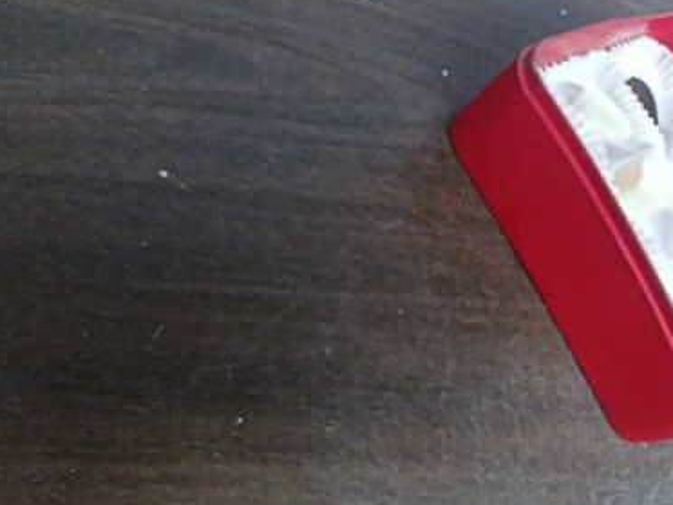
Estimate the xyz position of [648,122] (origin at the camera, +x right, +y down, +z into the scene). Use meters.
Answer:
(0.165, -0.074, 0.294)

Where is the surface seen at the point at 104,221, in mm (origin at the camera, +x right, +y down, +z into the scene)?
(-80, -12, 200)

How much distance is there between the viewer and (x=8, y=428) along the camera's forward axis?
0.547ft

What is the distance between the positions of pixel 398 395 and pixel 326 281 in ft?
0.163

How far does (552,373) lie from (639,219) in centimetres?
9.3

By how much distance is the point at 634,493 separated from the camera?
24.4 cm

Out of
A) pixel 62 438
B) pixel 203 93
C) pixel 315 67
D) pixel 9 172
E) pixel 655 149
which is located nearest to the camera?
pixel 62 438

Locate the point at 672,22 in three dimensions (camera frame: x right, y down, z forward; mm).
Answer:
(191, -140, 303)

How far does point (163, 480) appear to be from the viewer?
0.589 ft

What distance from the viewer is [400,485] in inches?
8.15

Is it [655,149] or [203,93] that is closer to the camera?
[203,93]

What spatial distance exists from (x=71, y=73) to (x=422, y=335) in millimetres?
169

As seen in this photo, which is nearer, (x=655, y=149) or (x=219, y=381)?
(x=219, y=381)

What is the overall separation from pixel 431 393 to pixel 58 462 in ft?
0.444

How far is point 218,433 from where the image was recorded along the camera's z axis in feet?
0.627

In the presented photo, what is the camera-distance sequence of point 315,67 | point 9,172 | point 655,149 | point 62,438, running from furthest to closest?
point 655,149 → point 315,67 → point 9,172 → point 62,438

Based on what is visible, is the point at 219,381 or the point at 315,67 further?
the point at 315,67

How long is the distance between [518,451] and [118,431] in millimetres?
153

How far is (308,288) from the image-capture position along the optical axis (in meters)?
0.220

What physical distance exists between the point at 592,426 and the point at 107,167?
22.7cm

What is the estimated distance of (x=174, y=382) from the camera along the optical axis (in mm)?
192

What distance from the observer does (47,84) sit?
0.681ft

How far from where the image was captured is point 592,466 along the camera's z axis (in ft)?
0.789
